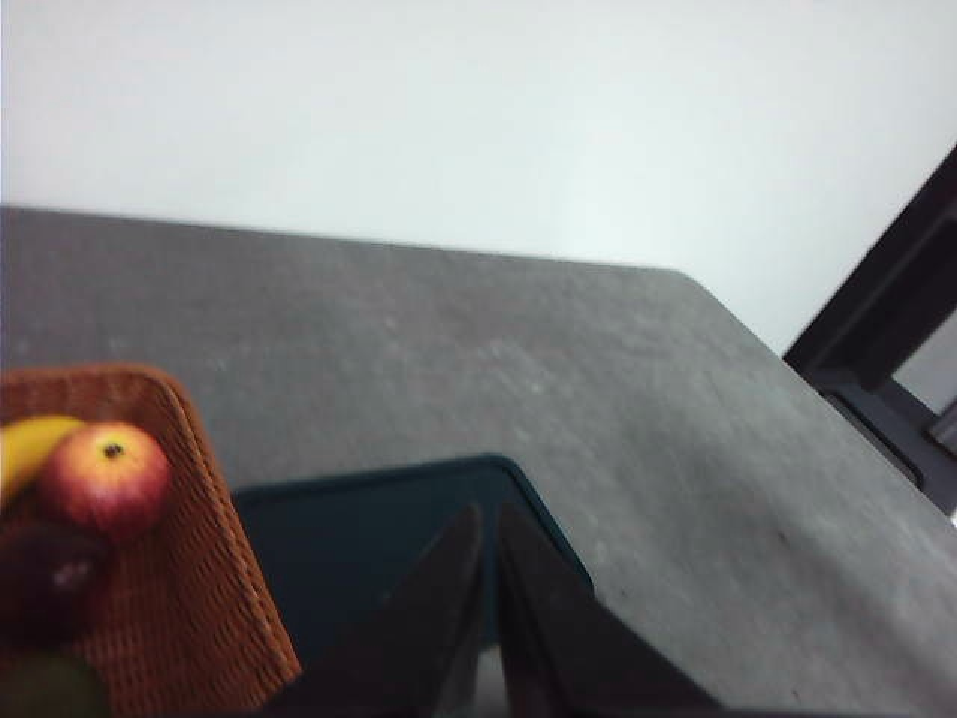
Q1. Where is the brown wicker basket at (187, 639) left-right relative to the gripper fingers, and how far, in mm?
A1. left: 175 mm

Q2. Closer to the jaws, the banana or is it the red apple-like fruit at (105, 477)?
A2. the red apple-like fruit

Q3. In the tool frame, what's the up-or-down component of the offset to the brown wicker basket from the tool axis, in mm?
A3. down: 217 mm

Q4. How far must you still advance to be level with the brown wicker basket, in mm?
A4. 206 mm

